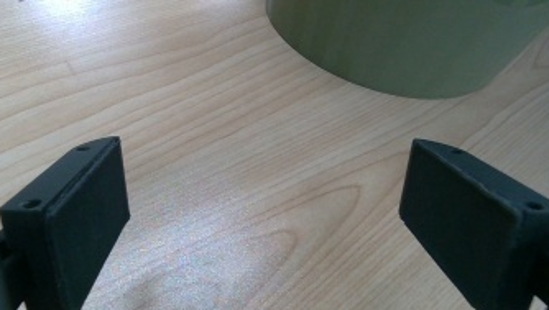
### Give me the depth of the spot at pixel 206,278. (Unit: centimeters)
From where the picture was taken, the spot at pixel 206,278 is about 12.4 cm away.

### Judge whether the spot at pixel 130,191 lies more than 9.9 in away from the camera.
no

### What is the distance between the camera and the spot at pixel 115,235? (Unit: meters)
Looking through the camera, the spot at pixel 115,235 is about 0.092 m away.

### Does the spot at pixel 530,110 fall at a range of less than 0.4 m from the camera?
yes

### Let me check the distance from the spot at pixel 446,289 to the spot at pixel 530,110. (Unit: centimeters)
The direct distance between the spot at pixel 446,289 and the spot at pixel 530,110 works out to 14.1 cm.

